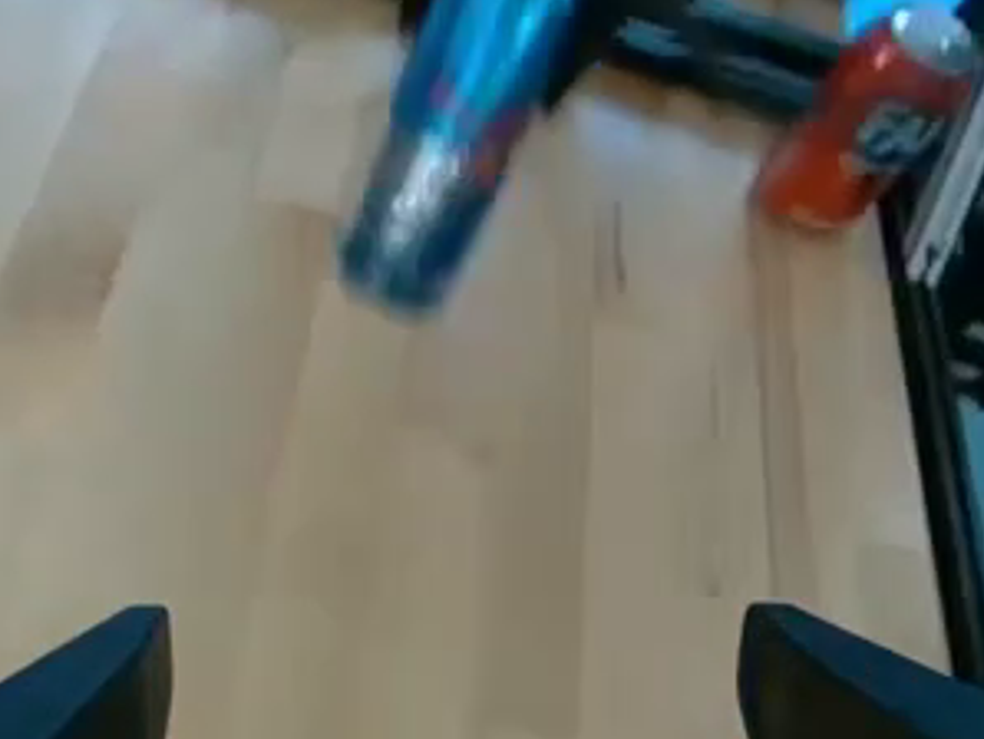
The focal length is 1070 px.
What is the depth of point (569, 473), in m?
0.502
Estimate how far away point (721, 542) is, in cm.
50.4
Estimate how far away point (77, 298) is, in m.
0.484
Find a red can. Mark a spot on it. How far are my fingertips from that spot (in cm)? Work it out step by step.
Where the fingertips would meet: pixel (445, 650), depth ≈ 11.0 cm
Red can: pixel (876, 120), depth ≈ 55.7 cm
Forward = object depth - fingertip depth = 55.7 - 11.0 = 44.7 cm
Right of the fingertips ≈ 26.8 cm
Down from the fingertips ≈ -20.0 cm
Total distance = sqrt(forward^2 + right^2 + down^2) = sqrt(44.7^2 + 26.8^2 + (-20.0)^2) = 55.8 cm
